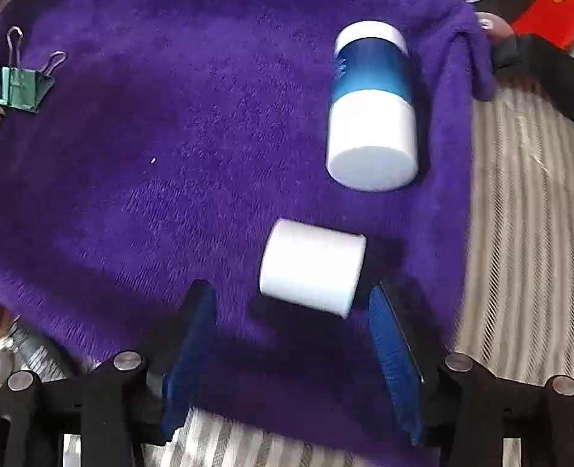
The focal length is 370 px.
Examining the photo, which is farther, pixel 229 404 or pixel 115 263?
pixel 115 263

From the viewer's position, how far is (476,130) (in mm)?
175

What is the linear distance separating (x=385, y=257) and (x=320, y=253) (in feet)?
0.129

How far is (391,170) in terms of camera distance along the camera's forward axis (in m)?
0.140

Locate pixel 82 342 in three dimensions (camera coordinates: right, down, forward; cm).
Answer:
(-6.8, 3.8, 10.8)

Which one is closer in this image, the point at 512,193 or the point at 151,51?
the point at 512,193

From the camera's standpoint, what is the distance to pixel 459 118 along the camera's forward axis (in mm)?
136

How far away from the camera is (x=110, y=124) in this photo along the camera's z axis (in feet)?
0.587

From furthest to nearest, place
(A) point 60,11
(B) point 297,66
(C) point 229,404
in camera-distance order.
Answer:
(A) point 60,11, (B) point 297,66, (C) point 229,404

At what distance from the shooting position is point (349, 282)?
11.7cm

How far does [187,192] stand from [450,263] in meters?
0.112

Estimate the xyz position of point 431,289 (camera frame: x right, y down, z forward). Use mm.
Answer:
(47, 19, 115)

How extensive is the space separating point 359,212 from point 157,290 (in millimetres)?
90

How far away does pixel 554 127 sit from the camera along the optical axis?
175 millimetres

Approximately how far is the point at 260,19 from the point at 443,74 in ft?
0.363

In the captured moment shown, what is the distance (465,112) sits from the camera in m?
0.137

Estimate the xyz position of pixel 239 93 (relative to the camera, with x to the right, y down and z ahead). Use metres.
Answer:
(-0.025, -0.071, 0.181)

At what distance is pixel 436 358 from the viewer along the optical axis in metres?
0.081

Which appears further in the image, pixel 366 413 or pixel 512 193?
pixel 512 193

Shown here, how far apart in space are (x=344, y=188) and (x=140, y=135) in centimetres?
10.5

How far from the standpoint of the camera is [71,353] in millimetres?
137

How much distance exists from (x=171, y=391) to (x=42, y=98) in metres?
0.207

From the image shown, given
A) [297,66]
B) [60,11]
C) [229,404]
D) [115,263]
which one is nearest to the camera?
[229,404]
